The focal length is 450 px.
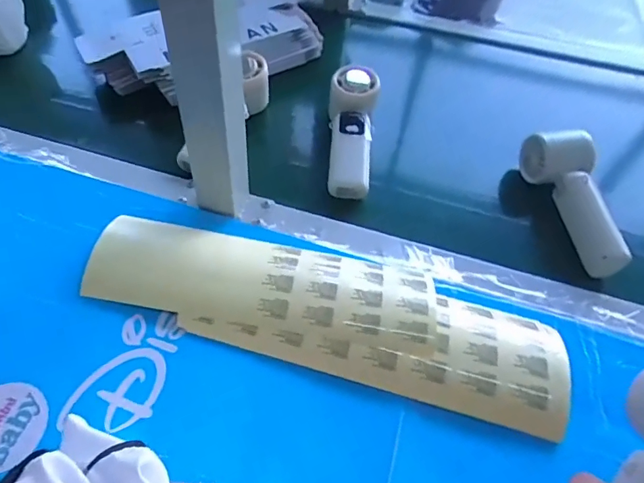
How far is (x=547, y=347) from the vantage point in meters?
0.373

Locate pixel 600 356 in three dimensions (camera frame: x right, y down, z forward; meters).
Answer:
(0.232, 0.097, 0.396)

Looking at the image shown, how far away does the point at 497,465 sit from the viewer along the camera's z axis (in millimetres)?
337

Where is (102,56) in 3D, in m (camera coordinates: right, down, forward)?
(-0.268, -0.225, 0.534)

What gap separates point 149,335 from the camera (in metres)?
0.366

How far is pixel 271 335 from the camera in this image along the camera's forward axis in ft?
1.194

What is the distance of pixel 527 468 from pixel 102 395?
31.7cm

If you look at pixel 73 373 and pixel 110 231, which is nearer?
pixel 73 373

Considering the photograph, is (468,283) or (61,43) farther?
(61,43)

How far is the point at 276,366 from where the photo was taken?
0.359 meters

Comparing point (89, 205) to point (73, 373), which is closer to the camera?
point (73, 373)

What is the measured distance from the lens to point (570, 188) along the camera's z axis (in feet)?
1.602

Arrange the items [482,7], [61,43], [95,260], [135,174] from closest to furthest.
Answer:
1. [95,260]
2. [135,174]
3. [61,43]
4. [482,7]

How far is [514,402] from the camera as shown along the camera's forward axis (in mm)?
349

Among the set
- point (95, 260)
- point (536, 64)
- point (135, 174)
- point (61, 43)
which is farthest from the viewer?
point (536, 64)

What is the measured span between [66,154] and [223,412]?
341 mm

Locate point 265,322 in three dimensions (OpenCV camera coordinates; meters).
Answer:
(-0.047, 0.066, 0.366)

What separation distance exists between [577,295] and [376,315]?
0.210 meters

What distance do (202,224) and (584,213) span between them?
0.382 metres

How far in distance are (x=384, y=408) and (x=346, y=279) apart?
0.346ft

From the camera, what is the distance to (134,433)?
0.323 metres

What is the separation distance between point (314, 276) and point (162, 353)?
139mm

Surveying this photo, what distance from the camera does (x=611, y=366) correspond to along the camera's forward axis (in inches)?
15.36
